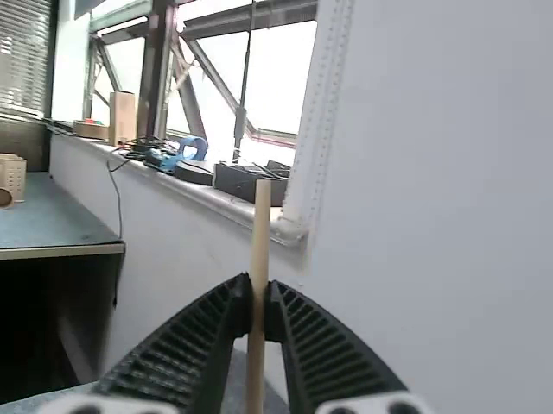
**The spot at pixel (155, 389) and the spot at pixel (492, 321): which is further from the camera?**
The spot at pixel (492, 321)

**The spot at pixel (4, 230) is how far from the camera?**
39.3 inches

**Which sits closer to the camera, the spot at pixel (408, 272) or the spot at pixel (509, 163), in this frame?**
The spot at pixel (509, 163)

**Please tell me the depth of the spot at pixel (261, 128) as seen from the camera.**
36.5 inches

**What's the distance from my viewpoint to the spot at pixel (396, 16)?**
18.8 inches

